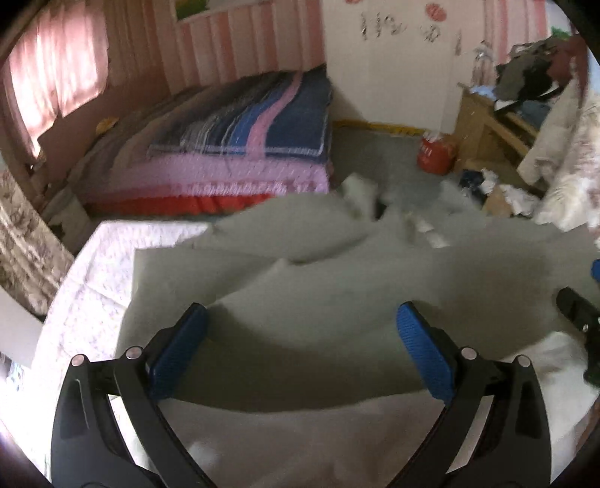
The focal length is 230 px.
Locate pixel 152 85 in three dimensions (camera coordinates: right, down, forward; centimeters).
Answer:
(-193.5, -202.4, 203.7)

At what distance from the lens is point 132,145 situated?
43.02 inches

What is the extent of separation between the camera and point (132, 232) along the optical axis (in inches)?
9.17

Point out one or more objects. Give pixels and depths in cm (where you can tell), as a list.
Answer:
- wooden cabinet (483, 131): 103.3 cm
- red container (436, 156): 143.1 cm
- large grey-green garment (338, 292)
- floral-sheeted bed (86, 285)

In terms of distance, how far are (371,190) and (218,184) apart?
103.3 cm

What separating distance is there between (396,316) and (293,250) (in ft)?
0.25

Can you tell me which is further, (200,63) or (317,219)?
(200,63)

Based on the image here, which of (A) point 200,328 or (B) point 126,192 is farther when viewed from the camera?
(B) point 126,192

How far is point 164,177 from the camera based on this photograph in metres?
1.07

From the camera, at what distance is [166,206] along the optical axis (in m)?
1.25

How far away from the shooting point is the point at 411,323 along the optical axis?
91 millimetres

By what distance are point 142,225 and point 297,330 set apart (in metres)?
0.25

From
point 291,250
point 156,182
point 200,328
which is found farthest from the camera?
point 156,182

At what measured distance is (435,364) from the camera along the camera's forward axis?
6.4cm

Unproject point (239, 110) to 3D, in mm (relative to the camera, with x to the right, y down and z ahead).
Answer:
(-334, -708, 1098)

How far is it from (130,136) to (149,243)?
5.512 ft

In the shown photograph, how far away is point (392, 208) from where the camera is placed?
0.17 metres

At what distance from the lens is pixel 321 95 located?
4.129 feet
